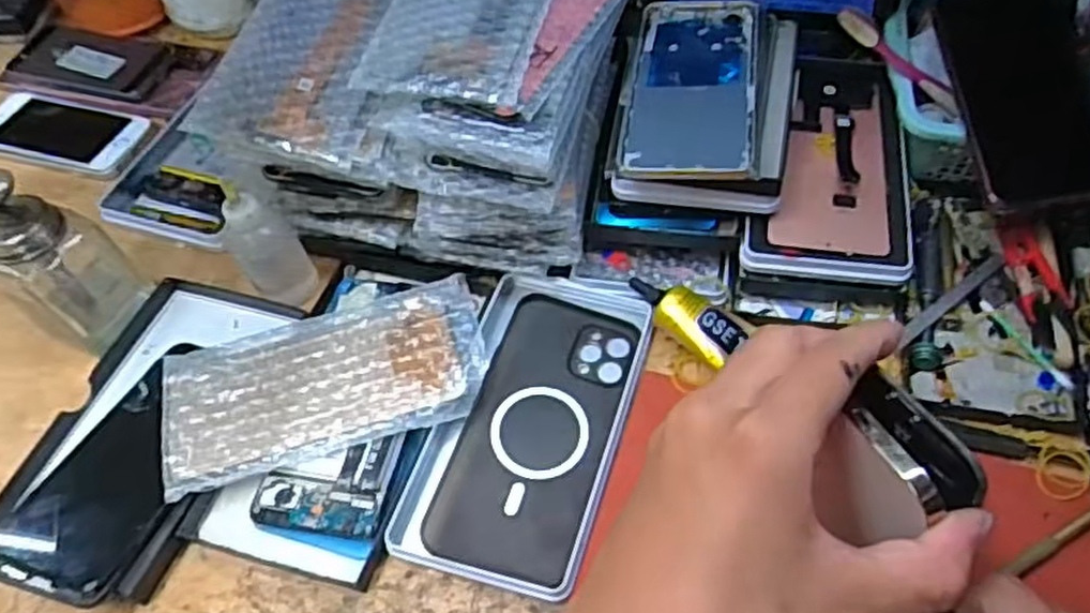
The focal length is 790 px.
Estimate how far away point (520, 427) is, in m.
0.443
